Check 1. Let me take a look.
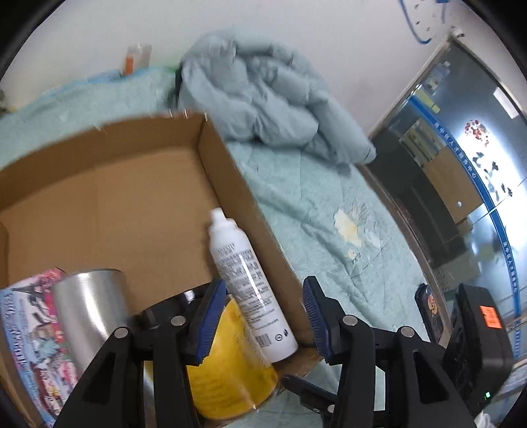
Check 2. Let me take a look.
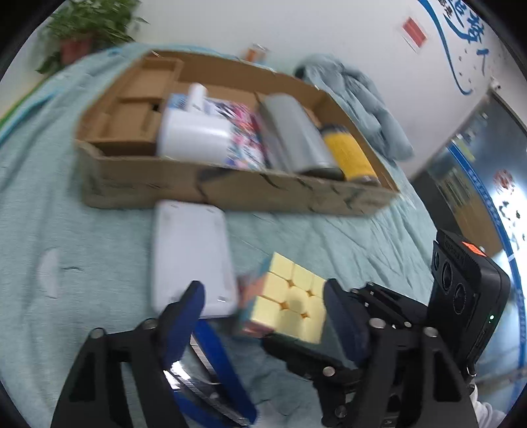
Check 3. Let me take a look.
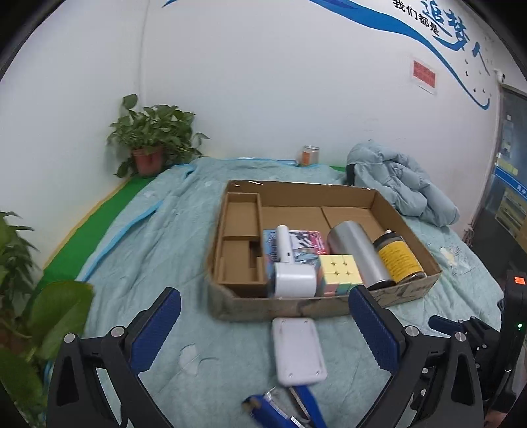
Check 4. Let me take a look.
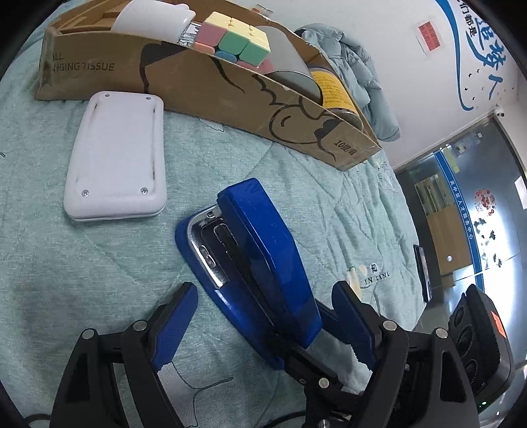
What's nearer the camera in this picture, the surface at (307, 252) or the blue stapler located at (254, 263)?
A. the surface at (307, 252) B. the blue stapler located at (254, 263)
B
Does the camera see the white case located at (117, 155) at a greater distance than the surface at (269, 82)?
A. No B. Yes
A
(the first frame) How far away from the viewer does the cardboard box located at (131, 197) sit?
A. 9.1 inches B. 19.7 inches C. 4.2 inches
A
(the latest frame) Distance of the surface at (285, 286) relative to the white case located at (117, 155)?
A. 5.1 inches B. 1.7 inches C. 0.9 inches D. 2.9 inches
A
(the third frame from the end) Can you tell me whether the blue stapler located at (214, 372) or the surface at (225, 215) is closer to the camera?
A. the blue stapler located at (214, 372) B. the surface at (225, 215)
A
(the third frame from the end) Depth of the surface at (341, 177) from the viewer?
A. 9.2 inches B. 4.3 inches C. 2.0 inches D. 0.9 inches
A
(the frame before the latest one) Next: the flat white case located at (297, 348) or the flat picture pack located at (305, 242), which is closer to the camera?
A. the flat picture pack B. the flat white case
B
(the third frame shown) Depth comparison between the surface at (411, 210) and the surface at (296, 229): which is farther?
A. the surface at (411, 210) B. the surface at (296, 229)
A
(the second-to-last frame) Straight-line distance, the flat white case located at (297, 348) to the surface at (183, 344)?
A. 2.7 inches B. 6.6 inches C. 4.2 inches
B
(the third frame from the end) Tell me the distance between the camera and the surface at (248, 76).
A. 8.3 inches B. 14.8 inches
B
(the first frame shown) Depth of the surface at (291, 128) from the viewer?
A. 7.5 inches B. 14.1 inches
B
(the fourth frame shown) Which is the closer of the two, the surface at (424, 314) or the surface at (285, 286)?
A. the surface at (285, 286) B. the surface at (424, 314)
A
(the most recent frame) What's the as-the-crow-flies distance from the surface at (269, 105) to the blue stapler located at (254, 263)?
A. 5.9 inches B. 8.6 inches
A
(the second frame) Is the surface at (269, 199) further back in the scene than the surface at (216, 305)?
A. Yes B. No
A
